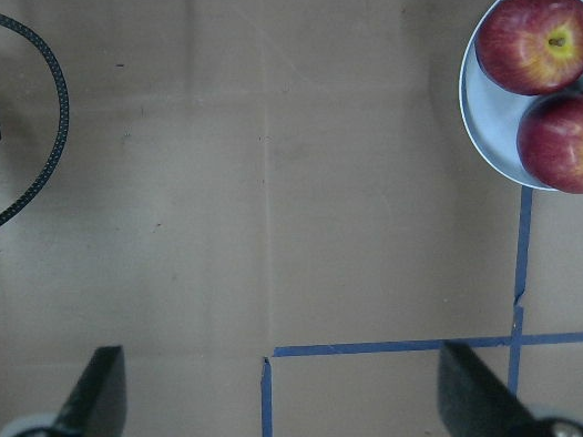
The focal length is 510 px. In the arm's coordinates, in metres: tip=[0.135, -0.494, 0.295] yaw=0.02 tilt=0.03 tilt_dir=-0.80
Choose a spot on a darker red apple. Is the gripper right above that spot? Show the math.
Darker red apple: at (554, 136)
Spot straight below the gripper: (250, 196)
Gap right in the picture ≈ 0.232 m
Gap up in the picture ≈ 0.049 m
Picture right, in the arm's axes = (cos(yaw), sin(yaw)) = (cos(0.02), sin(0.02)) = (1.000, 0.020)
Picture up, in the arm's axes = (-sin(yaw), cos(yaw)) = (-0.020, 1.000)
Move = gap right × picture right + gap up × picture up = 0.232 × (1.000, 0.020) + 0.049 × (-0.020, 1.000) = (0.231, 0.054) m
Target = tip + move = (0.135, -0.494) + (0.231, 0.054) = (0.366, -0.440) m
Length of the move = √(0.231² + 0.054²) = 0.237 m
Lined up (within 0.02 m)? 0.237 ≥ 0.02, so no
